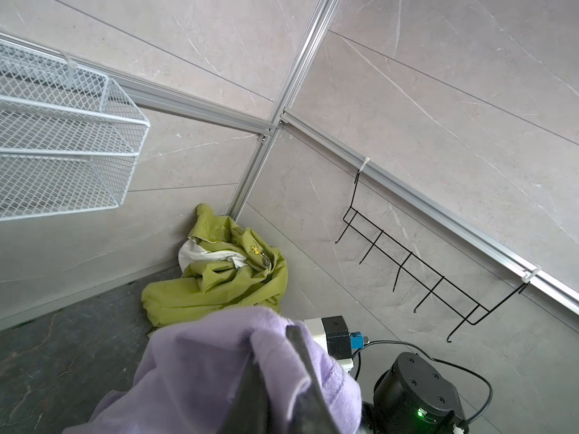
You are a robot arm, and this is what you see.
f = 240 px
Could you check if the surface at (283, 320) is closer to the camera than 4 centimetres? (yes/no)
no

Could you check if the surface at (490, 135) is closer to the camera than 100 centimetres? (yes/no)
yes

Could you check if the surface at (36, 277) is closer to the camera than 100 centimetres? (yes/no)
yes

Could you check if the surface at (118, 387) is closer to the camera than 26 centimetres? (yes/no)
no

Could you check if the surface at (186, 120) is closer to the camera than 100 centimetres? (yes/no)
yes

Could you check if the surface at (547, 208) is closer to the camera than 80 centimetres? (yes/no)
yes

